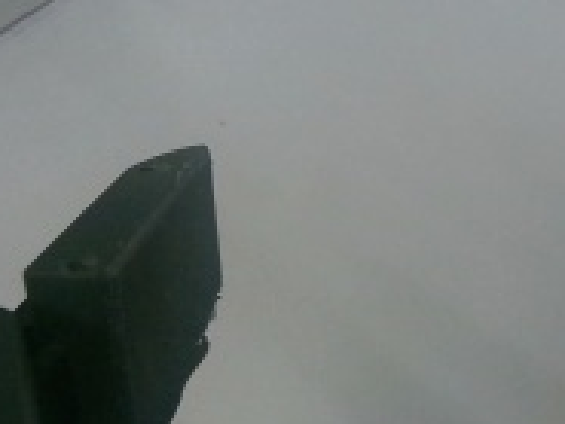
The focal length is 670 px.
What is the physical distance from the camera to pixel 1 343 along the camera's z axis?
0.072 metres

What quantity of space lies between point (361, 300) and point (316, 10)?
128 mm

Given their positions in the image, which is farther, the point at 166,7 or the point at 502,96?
the point at 166,7

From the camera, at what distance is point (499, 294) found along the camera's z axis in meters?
0.177

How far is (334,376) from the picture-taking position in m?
0.173

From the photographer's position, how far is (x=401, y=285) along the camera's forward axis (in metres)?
0.184

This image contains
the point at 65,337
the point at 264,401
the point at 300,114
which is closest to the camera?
the point at 65,337

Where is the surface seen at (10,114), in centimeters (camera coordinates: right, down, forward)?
(-9.4, -3.5, 25.1)

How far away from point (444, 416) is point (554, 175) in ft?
0.272

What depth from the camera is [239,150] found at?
0.733 feet

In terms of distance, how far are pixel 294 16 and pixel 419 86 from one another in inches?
2.45

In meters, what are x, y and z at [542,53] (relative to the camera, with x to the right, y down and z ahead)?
(0.093, -0.057, 0.225)

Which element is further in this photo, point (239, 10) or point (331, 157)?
point (239, 10)

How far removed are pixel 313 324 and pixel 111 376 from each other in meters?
0.112

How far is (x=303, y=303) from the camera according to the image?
18.7 cm

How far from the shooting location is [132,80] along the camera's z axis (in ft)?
0.827

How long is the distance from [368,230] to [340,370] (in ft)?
0.143

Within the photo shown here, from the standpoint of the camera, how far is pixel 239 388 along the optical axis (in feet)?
0.580

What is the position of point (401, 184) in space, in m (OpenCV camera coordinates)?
(0.037, -0.009, 0.204)

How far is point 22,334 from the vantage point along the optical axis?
0.243ft

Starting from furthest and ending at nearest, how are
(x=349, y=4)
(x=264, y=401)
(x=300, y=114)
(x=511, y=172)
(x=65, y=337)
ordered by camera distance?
(x=349, y=4) > (x=300, y=114) > (x=511, y=172) > (x=264, y=401) > (x=65, y=337)

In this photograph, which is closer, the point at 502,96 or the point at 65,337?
the point at 65,337

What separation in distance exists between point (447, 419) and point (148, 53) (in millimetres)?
174
